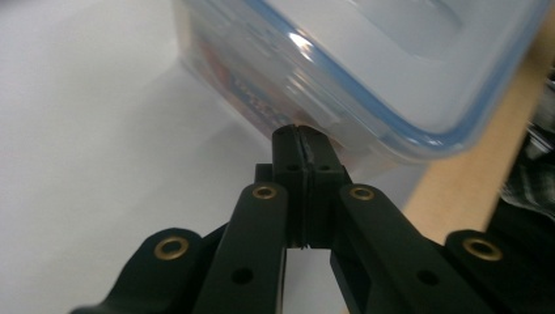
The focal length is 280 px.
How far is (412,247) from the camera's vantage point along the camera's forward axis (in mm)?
58

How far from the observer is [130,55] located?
5.52 inches

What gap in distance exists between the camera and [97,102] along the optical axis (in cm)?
12.7

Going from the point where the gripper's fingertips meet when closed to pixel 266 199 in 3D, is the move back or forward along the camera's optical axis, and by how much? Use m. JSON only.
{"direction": "back", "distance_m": 0.038}

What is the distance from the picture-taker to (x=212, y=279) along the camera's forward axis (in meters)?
0.051

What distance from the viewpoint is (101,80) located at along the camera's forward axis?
0.132 metres

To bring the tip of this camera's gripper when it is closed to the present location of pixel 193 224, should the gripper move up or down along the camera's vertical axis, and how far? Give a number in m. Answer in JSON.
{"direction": "down", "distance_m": 0.022}

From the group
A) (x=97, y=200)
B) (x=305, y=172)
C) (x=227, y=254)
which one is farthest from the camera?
(x=97, y=200)

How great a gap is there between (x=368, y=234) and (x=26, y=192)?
12.4 cm

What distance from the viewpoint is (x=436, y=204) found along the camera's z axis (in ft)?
0.523

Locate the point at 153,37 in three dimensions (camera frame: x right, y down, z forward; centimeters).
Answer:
(-6.4, -6.2, 14.7)

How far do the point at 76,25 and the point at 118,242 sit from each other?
0.360 feet

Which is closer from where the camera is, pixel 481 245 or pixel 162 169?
pixel 481 245

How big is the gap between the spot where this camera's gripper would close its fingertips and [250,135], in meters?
0.037

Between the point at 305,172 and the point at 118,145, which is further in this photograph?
the point at 118,145

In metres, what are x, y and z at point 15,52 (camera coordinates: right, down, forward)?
(-0.117, -0.047, 0.127)

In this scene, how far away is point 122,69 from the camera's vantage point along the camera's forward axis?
0.136 metres

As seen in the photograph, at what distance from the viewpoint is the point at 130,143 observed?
4.88 inches

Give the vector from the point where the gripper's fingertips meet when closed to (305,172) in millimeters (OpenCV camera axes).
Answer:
(-2, -2, -29)

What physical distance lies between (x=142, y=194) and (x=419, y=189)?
14.3cm

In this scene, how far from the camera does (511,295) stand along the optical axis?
1.96 inches

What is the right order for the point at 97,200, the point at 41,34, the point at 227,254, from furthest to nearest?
the point at 41,34
the point at 97,200
the point at 227,254

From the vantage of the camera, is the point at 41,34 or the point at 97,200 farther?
the point at 41,34

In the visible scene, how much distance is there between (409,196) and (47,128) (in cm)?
17.6

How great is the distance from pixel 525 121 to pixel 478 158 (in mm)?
61

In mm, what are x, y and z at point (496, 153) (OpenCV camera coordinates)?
(142, -2, 181)

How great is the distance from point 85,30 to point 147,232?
0.106 m
